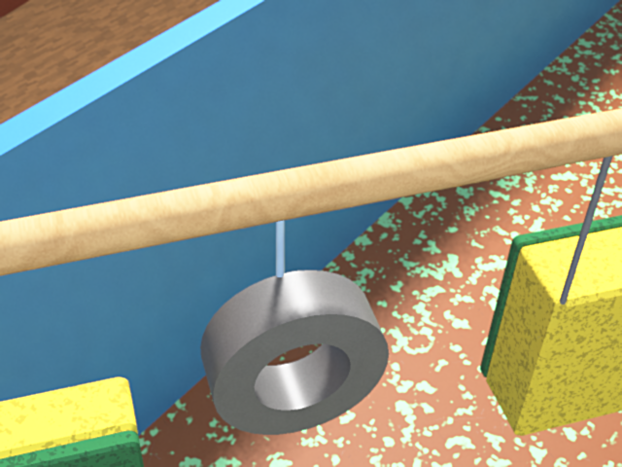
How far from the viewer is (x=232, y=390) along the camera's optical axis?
28.5cm

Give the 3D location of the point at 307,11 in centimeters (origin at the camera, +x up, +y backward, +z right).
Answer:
(14.9, -61.2, -0.2)

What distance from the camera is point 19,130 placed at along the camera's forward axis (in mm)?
466

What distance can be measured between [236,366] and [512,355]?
0.504ft

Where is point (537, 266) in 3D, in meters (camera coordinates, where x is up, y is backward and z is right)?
(-0.013, -0.354, 0.088)

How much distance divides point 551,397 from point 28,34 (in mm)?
2737

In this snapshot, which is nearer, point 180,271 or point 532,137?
point 532,137

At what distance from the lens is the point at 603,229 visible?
372mm

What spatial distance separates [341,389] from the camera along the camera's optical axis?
0.302 m

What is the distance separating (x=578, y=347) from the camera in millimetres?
363

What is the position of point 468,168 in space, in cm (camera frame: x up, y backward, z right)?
(1.9, -26.9, 4.6)

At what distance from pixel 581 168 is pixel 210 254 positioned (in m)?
0.452

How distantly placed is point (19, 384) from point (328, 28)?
31.4 centimetres

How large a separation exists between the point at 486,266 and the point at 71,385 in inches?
15.68

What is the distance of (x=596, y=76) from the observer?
3.458 ft

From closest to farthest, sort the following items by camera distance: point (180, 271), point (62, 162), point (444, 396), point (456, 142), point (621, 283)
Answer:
point (456, 142), point (621, 283), point (62, 162), point (180, 271), point (444, 396)

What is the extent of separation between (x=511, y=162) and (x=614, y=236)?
11.6 centimetres

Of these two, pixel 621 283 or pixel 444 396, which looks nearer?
pixel 621 283

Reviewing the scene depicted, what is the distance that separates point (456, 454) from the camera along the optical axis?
68.0cm

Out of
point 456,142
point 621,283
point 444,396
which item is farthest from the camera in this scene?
point 444,396

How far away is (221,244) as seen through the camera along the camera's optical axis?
657mm

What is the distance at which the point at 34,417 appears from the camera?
0.917 ft
